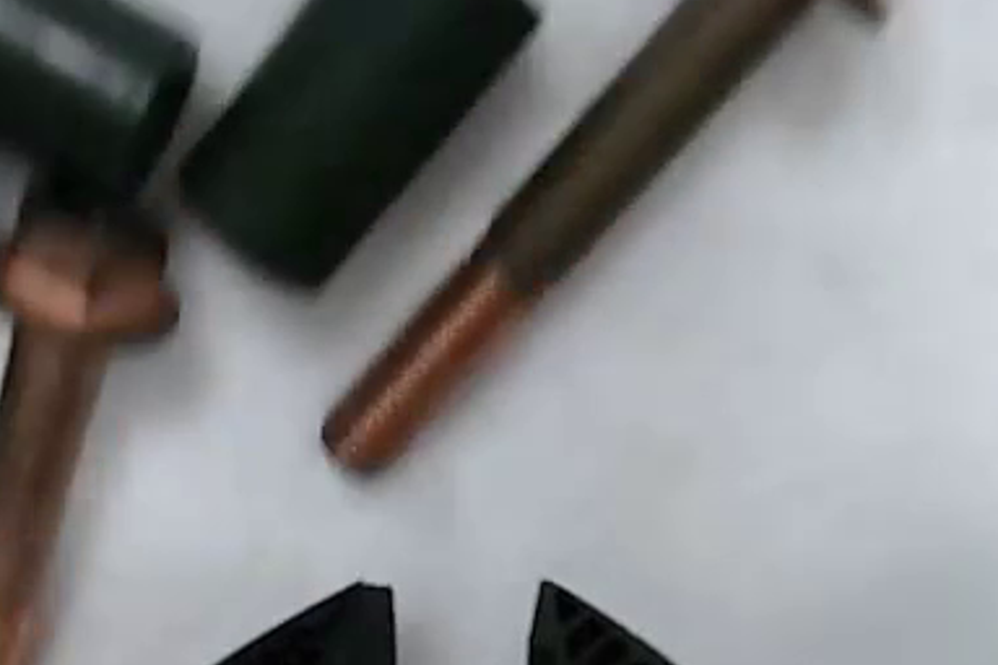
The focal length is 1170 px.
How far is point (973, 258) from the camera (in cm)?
13.5
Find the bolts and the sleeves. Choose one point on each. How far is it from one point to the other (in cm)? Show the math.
Bolts: at (619, 175), depth ≈ 12.3 cm
Sleeves: at (362, 81), depth ≈ 11.2 cm
Difference in the image plane ≈ 2.7 cm
Depth difference = 12.3 - 11.2 = 1.1 cm
Distance = sqrt(difference in the image plane^2 + depth difference^2) = sqrt(2.7^2 + 1.1^2) = 2.9 cm
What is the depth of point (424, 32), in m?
0.111
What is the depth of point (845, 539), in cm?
14.5
